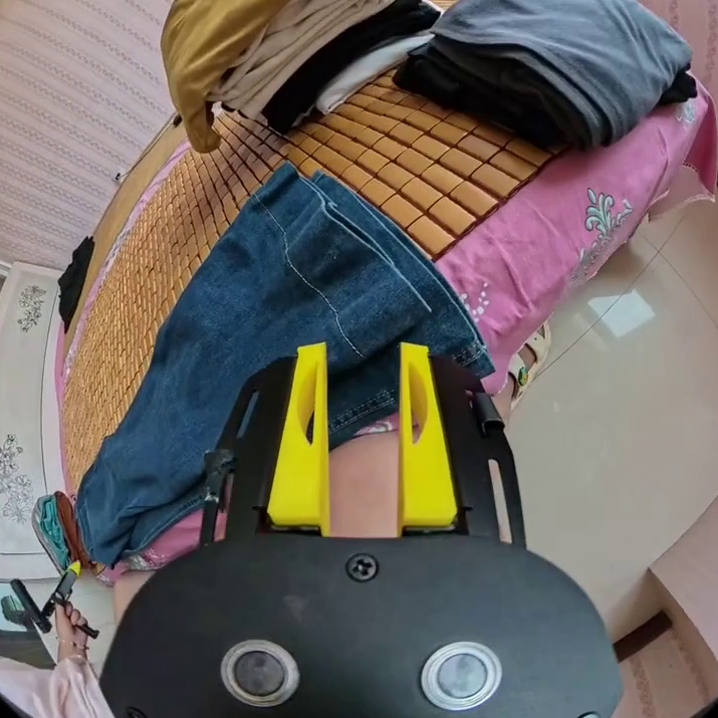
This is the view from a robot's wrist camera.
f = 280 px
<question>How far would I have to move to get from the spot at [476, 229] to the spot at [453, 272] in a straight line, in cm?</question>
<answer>3.9</answer>
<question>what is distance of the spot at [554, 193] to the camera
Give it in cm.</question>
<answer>16.3</answer>
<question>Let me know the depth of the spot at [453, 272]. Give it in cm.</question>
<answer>19.2</answer>
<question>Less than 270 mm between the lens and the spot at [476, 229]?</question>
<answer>yes</answer>
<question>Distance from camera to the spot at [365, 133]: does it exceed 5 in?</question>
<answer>yes</answer>
